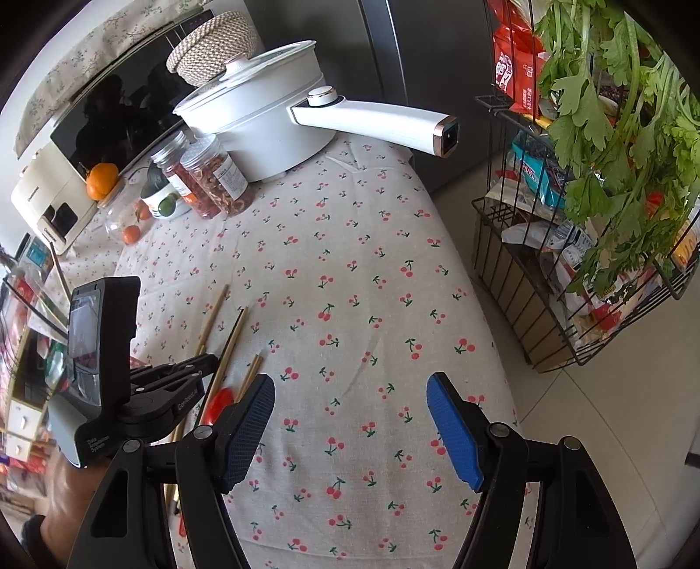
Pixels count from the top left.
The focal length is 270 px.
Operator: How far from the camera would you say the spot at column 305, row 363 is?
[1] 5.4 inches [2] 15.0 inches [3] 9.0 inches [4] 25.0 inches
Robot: 3
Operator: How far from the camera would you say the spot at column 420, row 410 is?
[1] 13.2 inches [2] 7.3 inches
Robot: 2
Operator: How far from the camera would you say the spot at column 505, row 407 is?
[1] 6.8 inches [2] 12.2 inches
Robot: 1
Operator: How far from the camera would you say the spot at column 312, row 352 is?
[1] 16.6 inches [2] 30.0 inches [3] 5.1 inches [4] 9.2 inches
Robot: 4
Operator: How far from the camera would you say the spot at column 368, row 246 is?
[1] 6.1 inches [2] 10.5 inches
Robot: 2
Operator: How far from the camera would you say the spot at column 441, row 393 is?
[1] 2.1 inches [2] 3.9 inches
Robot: 2
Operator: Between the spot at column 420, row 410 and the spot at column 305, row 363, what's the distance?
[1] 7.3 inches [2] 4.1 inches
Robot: 2
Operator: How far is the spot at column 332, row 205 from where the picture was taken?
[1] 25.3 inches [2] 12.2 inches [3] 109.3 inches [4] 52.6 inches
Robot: 2
